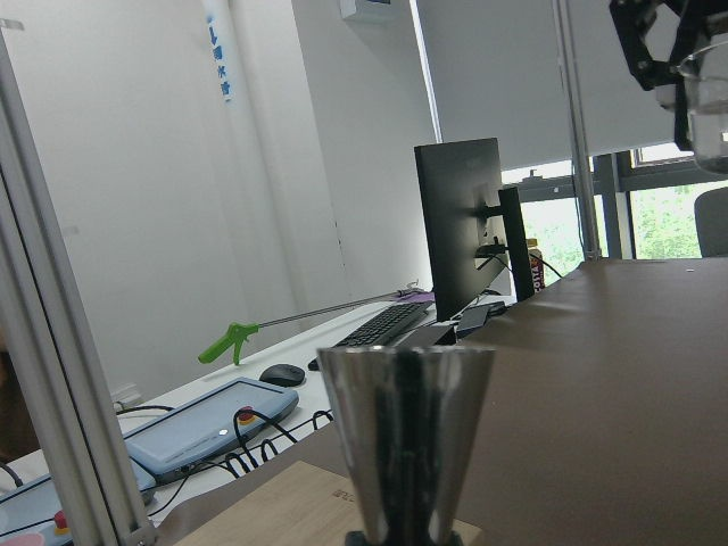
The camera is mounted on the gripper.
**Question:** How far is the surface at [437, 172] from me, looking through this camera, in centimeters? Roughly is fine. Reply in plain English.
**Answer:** The camera sees the surface at [437, 172] at a depth of 96 cm.

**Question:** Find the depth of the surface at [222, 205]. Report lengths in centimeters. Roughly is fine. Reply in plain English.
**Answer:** The surface at [222, 205] has a depth from the camera of 282 cm.

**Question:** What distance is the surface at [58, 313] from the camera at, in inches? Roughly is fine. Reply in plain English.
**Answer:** Measured from the camera, the surface at [58, 313] is 18 in away.

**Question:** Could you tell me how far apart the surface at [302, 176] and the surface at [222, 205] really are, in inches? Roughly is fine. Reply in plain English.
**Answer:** As the crow flies, the surface at [302, 176] to the surface at [222, 205] is 22 in.

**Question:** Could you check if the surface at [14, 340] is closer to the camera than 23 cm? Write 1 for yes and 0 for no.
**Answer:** 0

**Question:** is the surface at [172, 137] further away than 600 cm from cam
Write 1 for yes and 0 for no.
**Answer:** 0

